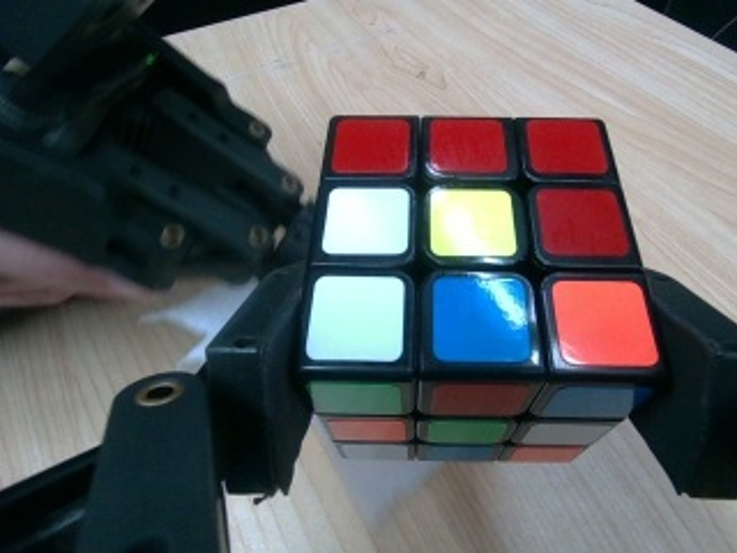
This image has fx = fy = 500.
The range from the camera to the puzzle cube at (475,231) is 0.08m.
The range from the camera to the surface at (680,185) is 0.25m.
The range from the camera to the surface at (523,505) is 0.16m.
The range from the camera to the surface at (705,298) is 0.20m.
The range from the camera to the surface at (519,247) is 0.07m.
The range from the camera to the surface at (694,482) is 0.06m.
